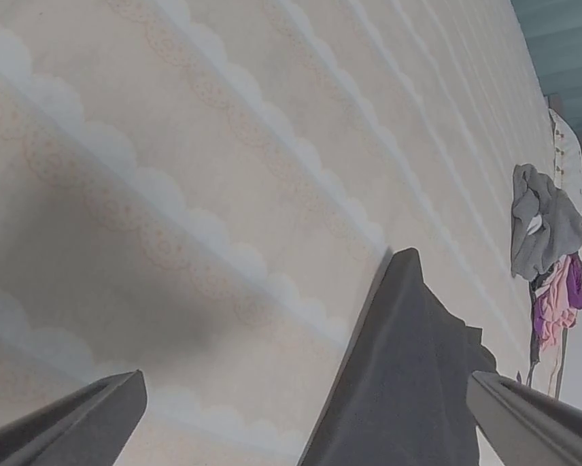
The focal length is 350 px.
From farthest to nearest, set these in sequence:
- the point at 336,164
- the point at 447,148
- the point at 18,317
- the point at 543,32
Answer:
the point at 543,32
the point at 447,148
the point at 336,164
the point at 18,317

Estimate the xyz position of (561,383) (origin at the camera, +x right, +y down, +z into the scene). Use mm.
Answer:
(963, 556, 1017)

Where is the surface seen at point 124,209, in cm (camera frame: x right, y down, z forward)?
(-6.9, -0.9, 13.9)

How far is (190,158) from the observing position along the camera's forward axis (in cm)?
15.9

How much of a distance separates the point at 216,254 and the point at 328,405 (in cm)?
12.9

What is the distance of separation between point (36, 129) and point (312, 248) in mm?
155

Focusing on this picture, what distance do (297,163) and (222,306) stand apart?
0.303ft

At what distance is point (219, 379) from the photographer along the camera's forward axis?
0.548 feet

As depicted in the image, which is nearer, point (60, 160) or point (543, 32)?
point (60, 160)

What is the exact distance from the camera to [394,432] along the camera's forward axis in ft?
0.826

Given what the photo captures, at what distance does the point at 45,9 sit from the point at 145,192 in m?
0.089

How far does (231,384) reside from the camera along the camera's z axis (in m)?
0.172

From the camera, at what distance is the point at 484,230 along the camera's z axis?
44.7cm

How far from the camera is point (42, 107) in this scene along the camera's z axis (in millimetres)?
114

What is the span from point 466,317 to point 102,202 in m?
0.403

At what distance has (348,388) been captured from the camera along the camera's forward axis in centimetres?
21.9

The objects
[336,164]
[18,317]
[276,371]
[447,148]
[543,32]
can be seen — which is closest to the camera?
[18,317]

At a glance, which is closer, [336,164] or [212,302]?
[212,302]

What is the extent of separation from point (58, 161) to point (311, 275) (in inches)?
5.81

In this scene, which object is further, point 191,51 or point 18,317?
point 191,51

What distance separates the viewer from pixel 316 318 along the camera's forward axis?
215 mm

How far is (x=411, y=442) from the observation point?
10.65 inches

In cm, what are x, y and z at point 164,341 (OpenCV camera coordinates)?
(-5.6, 4.8, 14.9)
